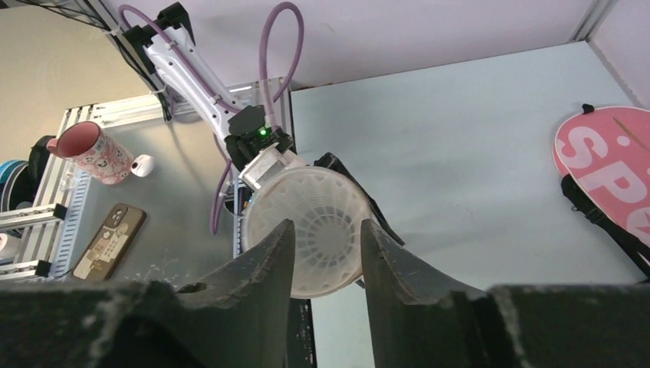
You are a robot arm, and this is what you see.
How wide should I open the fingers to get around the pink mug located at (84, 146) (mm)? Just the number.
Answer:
88
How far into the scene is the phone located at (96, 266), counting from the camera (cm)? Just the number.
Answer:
62.5
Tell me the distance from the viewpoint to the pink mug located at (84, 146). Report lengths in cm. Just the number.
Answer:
63.3
